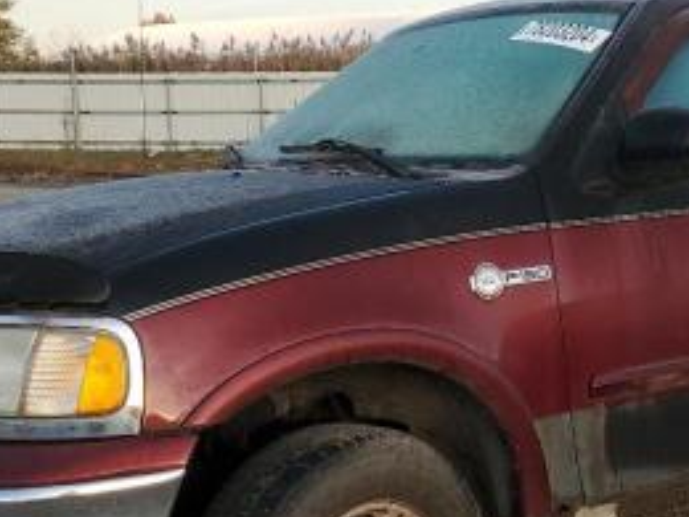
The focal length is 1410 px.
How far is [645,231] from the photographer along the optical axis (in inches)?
152

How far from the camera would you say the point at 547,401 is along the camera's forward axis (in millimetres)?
3673

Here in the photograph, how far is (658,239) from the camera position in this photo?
3871 millimetres

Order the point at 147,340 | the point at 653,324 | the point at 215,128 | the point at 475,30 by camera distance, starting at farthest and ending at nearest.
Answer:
1. the point at 215,128
2. the point at 475,30
3. the point at 653,324
4. the point at 147,340

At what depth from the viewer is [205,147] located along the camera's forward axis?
35.7m

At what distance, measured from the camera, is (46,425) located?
10.3 ft

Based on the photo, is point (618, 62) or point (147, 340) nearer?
point (147, 340)

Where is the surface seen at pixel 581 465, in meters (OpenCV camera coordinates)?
(0.64, 0.56, 3.76)

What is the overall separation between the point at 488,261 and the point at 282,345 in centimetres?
63

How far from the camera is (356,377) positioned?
141 inches

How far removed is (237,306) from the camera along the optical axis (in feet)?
10.7

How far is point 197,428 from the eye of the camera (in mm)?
3195

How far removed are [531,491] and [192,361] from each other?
104 centimetres

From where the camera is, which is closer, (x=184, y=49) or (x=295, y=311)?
(x=295, y=311)

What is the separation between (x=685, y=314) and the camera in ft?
12.8

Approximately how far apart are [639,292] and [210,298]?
1259mm

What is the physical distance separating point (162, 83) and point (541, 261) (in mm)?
32754

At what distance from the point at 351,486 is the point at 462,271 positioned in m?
0.63

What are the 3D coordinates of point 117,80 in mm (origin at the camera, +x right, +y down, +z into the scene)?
(-5546, -4355, 36266)

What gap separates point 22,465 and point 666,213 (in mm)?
1861

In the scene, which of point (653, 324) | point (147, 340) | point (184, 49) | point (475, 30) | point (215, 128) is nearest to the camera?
point (147, 340)

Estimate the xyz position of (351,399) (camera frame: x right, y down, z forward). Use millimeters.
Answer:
(18, 366, 3683)
